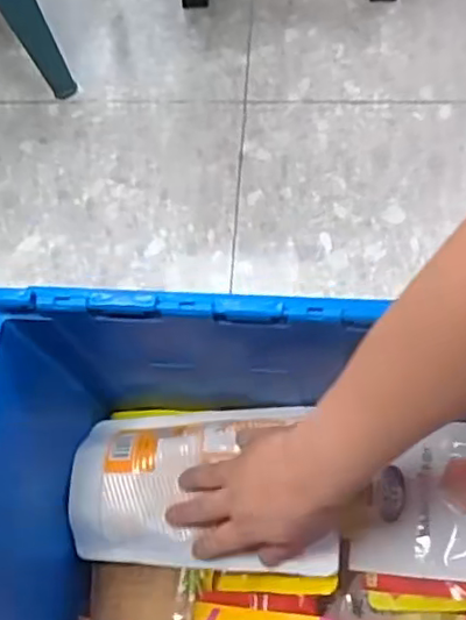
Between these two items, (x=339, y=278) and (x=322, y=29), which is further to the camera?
(x=322, y=29)

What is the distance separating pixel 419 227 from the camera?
1303 mm

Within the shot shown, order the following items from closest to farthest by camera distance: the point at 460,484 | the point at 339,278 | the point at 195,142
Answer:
1. the point at 460,484
2. the point at 339,278
3. the point at 195,142

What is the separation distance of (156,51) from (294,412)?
3.592 feet

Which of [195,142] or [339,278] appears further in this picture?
[195,142]

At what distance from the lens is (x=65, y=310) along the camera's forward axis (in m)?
0.518

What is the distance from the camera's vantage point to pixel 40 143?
1.470 metres

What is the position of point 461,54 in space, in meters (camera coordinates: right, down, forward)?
(0.462, -0.512, 1.424)

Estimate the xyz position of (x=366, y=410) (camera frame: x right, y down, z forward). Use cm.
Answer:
(8.3, 6.2, 43.1)

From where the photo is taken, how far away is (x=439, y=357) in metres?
0.373

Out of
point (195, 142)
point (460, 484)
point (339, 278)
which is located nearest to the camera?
point (460, 484)

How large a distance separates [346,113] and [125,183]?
461 mm

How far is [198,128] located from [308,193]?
26.4 cm

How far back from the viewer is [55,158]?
145.9 cm

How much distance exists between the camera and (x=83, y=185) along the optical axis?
56.45 inches

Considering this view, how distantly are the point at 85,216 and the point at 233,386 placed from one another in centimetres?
84.1

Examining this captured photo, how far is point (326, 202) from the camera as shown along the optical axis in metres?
1.366

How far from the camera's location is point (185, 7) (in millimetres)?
1524

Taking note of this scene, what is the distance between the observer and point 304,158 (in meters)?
1.404

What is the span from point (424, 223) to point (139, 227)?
21.29 inches

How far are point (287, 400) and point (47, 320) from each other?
240mm

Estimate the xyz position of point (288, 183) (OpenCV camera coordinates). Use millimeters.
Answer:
(111, -245, 1389)

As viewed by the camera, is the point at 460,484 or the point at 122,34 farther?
the point at 122,34
